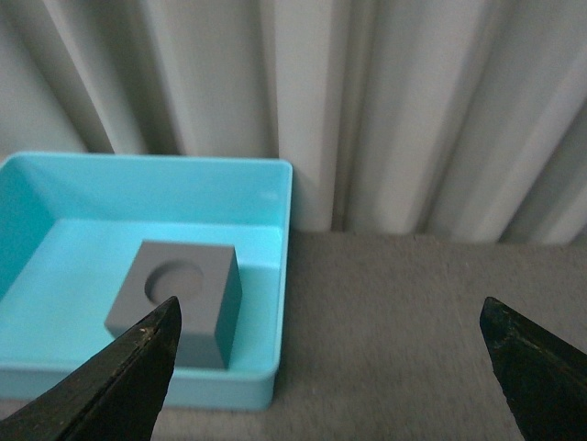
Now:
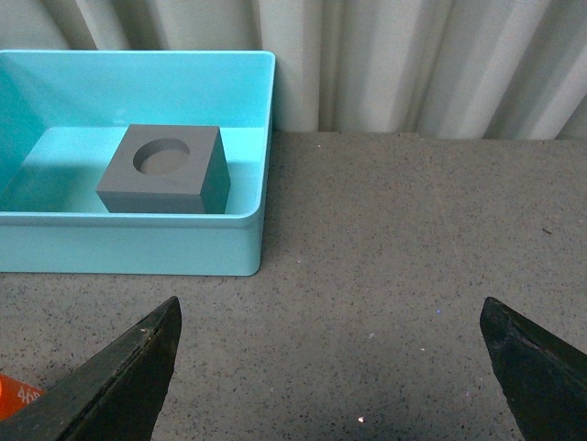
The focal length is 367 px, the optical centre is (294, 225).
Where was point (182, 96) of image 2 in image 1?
[196, 196]
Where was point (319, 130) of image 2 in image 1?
[332, 228]
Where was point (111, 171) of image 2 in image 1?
[121, 301]
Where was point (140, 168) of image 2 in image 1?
[151, 293]
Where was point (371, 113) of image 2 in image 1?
[385, 215]
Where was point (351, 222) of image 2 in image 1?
[368, 343]
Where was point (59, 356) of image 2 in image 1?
out of view
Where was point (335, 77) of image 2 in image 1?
[350, 180]
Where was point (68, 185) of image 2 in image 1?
[74, 288]
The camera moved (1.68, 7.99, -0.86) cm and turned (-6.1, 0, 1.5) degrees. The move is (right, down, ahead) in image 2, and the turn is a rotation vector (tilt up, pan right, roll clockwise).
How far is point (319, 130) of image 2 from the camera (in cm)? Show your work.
In image 1: (332, 228)
Lens distortion: small
With the camera's turn undone = (332, 228) rotated by (6.1, 0, -1.5) degrees = (332, 188)
Disparity in y = 188 - 130 = 58 px
Pixels from centre = 188 - 225 = -37 px
Depth = (focal length · move down - pixels from centre · move ahead) / disparity = (367 · 7.99 - (-37) · (-0.86)) / 58 = (2932.33 - 31.82) / 58 = 2900.51 / 58 = 50.0 cm
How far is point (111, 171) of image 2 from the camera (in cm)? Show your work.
In image 1: (121, 301)
Lens distortion: small
With the camera's turn undone = (121, 301) rotated by (6.1, 0, -1.5) degrees = (125, 265)
Disparity in y = 265 - 171 = 94 px
Pixels from centre = 265 - 225 = 40 px
Depth = (focal length · move down - pixels from centre · move ahead) / disparity = (367 · 7.99 - 40 · (-0.86)) / 94 = (2932.33 - (-34.4)) / 94 = 2966.73 / 94 = 31.6 cm
